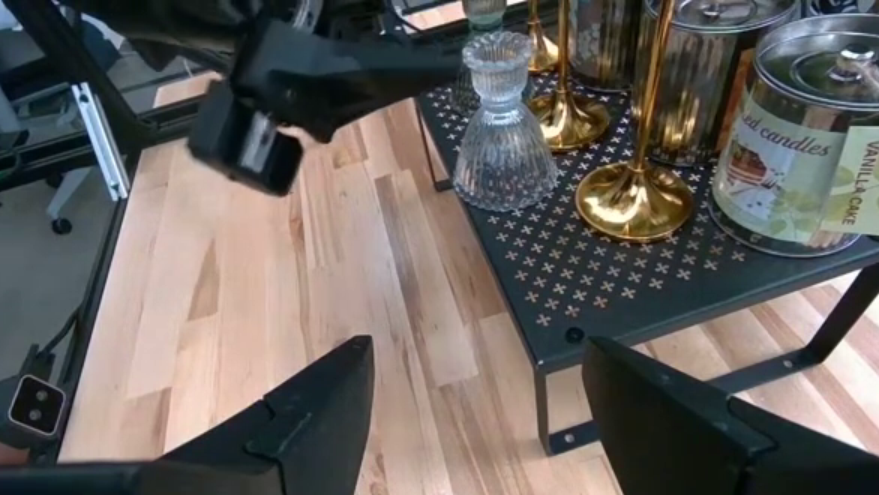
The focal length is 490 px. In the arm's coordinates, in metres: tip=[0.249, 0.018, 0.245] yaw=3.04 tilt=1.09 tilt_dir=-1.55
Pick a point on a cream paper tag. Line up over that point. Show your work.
Cream paper tag: at (870, 197)
Where the gripper would land: below the picture
Error right in the picture ≈ 0.159 m
Error up in the picture ≈ 0.102 m
Picture right, in the arm's axes = (cos(yaw), sin(yaw)) = (cos(3.04), sin(3.04)) = (-0.995, 0.101)
Picture up, in the arm's axes = (-sin(yaw), cos(yaw)) = (-0.101, -0.995)
Move = error right · picture right + error up · picture up = 0.159 · (-0.995, 0.101) + 0.102 · (-0.101, -0.995) = (-0.169, -0.085) m
Goal = tip + move = (0.249, 0.018) + (-0.169, -0.085) = (0.080, -0.067) m
Distance to move = √((-0.169)² + (-0.085)²) = 0.189 m
Lined up before moving (within 0.02 m)? 0.189 ≥ 0.02, so no
